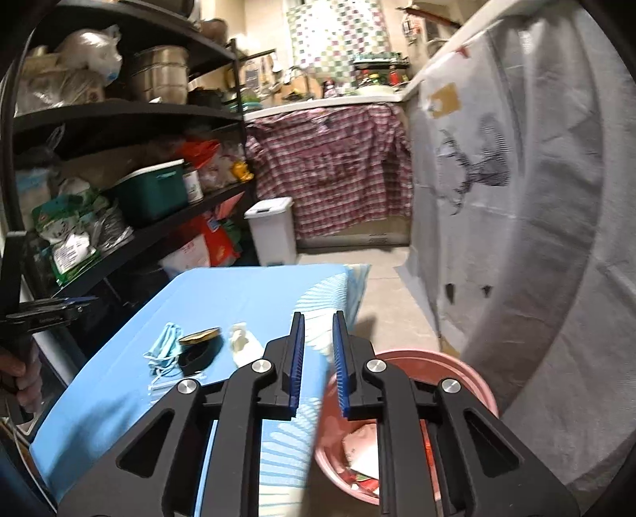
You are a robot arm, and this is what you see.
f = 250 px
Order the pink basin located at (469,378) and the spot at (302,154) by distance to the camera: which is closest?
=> The pink basin located at (469,378)
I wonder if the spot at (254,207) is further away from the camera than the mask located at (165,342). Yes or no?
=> Yes
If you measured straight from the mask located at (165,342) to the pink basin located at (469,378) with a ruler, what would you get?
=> 19.3 in
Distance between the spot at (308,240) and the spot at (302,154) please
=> 19.3 in
